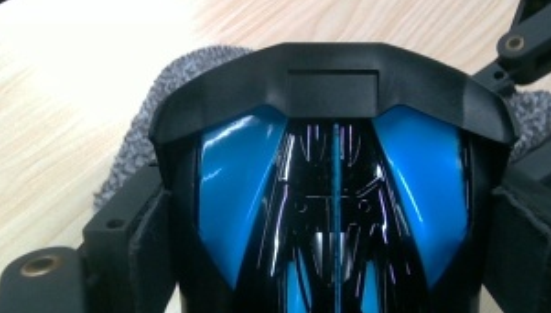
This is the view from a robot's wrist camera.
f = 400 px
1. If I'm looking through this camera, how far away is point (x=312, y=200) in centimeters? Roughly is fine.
7 cm
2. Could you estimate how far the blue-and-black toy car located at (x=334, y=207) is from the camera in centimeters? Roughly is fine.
7 cm
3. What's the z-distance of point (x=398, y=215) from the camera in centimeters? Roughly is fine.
7 cm
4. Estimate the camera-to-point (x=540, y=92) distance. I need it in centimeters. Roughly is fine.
11 cm
